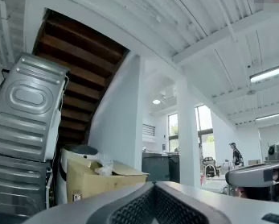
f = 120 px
Estimate the camera's range to point 127,26.
A. 14.2 feet B. 7.9 feet C. 4.4 feet
C
Estimate the camera's range to point 92,180.
A. 1.1 feet B. 2.3 feet
B
Estimate the camera's range to point 240,114.
A. 23.1 feet B. 13.1 feet
B
Estimate the camera's range to point 179,133.
A. 17.7 feet B. 6.0 feet C. 30.4 feet D. 10.3 feet
B
Estimate the camera's range to point 94,46.
A. 1.1 feet B. 5.3 feet C. 2.4 feet
B
